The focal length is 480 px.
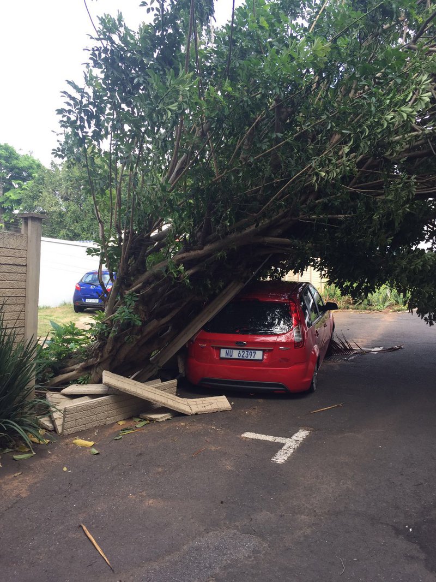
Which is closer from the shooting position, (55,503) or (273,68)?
(55,503)

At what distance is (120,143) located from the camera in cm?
586

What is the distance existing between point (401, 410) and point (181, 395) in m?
3.10

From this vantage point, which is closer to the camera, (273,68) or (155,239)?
(273,68)

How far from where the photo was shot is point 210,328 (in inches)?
281

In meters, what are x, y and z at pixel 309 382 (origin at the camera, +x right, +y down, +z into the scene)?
(1.33, 1.32, 7.02)

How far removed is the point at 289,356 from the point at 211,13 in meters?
4.37

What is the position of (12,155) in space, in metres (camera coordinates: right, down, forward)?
(-17.30, -11.42, 40.84)

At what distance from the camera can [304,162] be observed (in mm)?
5910

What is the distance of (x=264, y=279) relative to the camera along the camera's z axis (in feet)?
31.3

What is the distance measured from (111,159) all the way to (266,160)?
2.08 m

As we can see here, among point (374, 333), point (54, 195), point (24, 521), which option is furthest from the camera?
point (54, 195)

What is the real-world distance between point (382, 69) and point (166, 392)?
15.7 ft

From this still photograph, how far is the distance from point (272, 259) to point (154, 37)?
4.04m

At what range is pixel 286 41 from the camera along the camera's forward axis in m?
5.43

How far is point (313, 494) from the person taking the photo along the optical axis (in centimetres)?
413

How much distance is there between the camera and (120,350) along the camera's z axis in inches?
255

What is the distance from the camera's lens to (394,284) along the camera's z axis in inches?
266

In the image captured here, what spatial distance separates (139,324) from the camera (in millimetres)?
5848

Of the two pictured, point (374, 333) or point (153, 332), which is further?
point (374, 333)

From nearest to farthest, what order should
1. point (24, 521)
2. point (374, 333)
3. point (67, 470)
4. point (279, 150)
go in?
point (24, 521) → point (67, 470) → point (279, 150) → point (374, 333)

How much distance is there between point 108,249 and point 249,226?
1.90 metres

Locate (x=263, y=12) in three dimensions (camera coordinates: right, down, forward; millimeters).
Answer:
(502, -3068, 5340)
